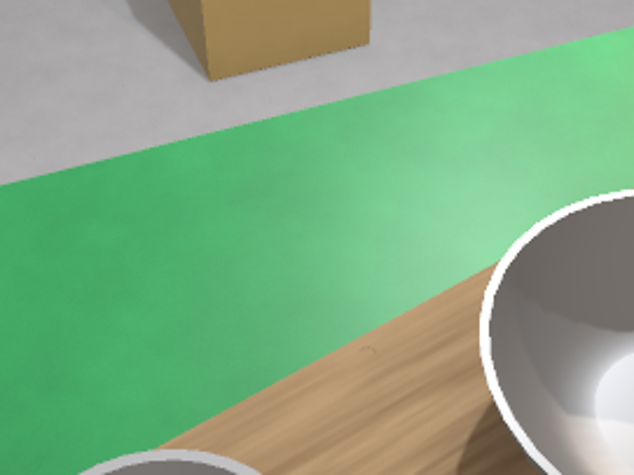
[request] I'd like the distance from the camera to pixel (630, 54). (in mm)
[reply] 494 mm
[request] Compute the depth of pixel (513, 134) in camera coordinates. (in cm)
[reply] 45.6 cm
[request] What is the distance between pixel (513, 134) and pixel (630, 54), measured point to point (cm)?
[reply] 8.4 cm
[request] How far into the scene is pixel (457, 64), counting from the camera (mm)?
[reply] 1817 mm
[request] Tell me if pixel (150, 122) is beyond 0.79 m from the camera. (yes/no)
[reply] yes
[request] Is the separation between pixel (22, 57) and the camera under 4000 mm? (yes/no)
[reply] yes
